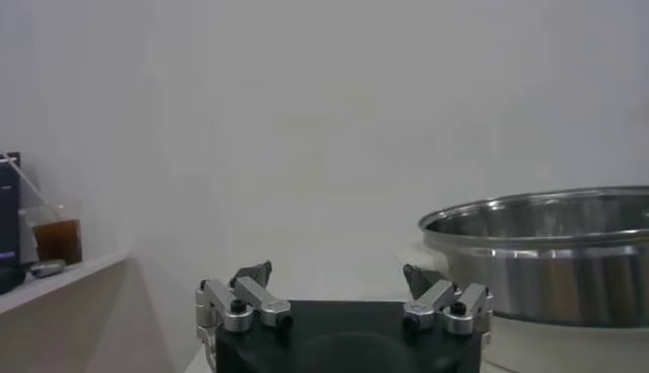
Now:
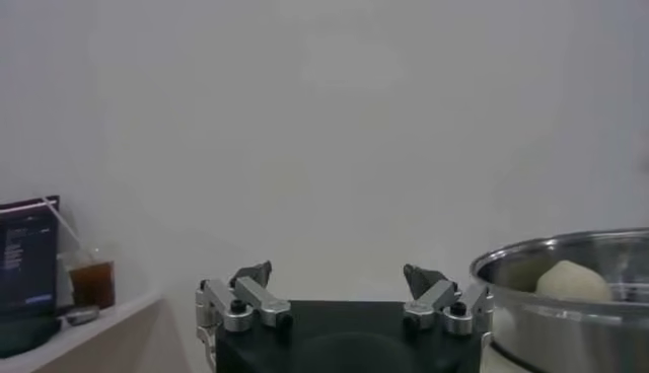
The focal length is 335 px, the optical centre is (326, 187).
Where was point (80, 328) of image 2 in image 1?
[45, 281]
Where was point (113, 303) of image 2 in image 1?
[79, 259]
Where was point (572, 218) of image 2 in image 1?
[522, 186]
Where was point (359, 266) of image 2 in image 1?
[323, 227]
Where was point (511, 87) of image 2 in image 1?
[474, 59]
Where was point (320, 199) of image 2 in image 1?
[288, 162]
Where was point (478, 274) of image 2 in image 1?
[427, 227]
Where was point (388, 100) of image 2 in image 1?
[356, 67]
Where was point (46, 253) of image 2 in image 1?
[7, 210]
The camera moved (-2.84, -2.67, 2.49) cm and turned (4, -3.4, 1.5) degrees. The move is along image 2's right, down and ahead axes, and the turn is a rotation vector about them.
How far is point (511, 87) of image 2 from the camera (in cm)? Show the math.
In image 1: (474, 59)
Lens distortion: small
Without the rotation = (474, 59) rotated by (-4, 3.4, -1.5) degrees = (491, 78)
Parallax in x = 491 - 511 = -20 px
Pixels from centre = 491 - 326 = 165 px
Depth = (focal length · move right - pixels from centre · move ahead) / parallax = (335 · (-2.84) - 165 · 2.49) / (-20) = (-951.4 - 410.85) / (-20) = -1362.25 / (-20) = 68.1 cm
